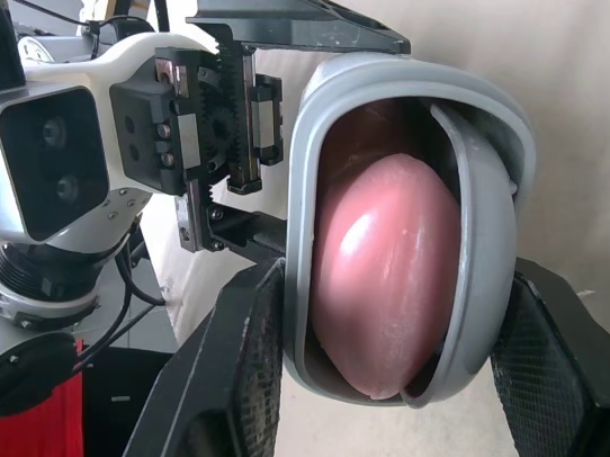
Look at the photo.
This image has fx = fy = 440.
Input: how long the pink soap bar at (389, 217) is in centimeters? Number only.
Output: 4.2
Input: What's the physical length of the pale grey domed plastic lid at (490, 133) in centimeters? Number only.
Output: 6.4
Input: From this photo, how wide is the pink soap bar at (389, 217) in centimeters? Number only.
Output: 2.4
